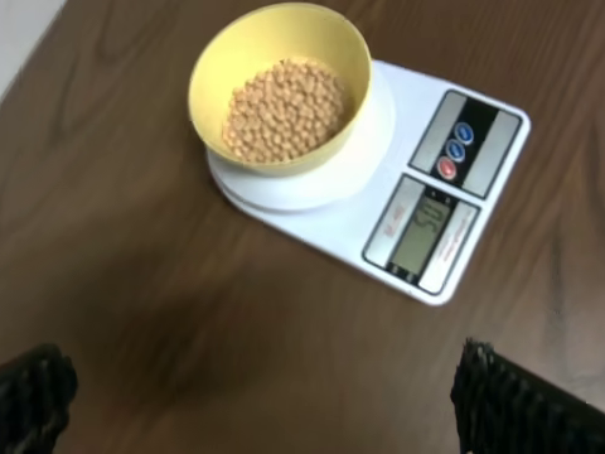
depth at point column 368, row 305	29.2 centimetres.
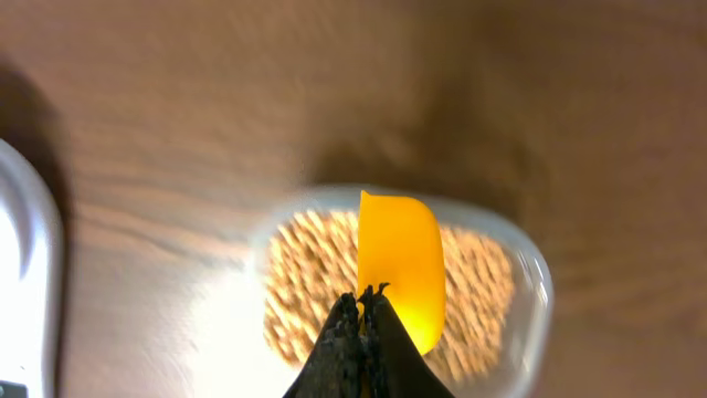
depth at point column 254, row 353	27.0 centimetres.
